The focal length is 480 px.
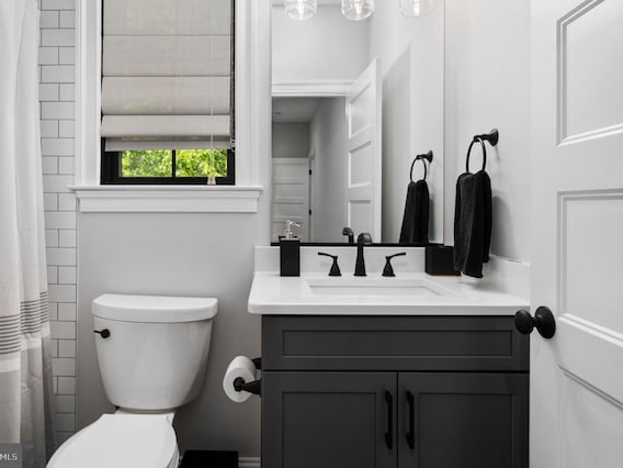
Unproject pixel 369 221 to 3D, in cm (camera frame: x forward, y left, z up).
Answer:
(193, -23, 5)

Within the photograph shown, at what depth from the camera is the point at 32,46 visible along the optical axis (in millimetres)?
1695

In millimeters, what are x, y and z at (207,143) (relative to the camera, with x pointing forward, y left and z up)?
(1982, 431, 376)

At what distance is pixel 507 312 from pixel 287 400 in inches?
23.9

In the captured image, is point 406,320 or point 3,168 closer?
point 406,320

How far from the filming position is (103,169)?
2.02 m

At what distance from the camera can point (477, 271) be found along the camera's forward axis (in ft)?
5.09

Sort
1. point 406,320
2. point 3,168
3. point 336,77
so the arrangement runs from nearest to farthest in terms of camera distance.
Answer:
point 406,320
point 3,168
point 336,77

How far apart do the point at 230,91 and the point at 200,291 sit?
0.83 meters

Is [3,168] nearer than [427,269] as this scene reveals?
Yes

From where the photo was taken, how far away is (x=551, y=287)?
104 cm

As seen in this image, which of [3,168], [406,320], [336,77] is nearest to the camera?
[406,320]

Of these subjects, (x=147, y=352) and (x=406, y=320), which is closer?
(x=406, y=320)

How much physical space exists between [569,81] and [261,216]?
1.24 m

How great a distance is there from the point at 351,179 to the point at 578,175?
1.05 metres

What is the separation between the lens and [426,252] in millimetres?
1922

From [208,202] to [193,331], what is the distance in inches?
20.5

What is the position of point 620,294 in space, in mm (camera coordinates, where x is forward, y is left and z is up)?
(839, -528, -104)

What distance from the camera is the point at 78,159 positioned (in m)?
1.94

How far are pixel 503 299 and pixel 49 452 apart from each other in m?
1.75

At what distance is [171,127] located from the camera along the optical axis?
6.43 feet

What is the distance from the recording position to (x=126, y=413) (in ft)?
5.69

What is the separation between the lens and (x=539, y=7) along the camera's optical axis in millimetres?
1082
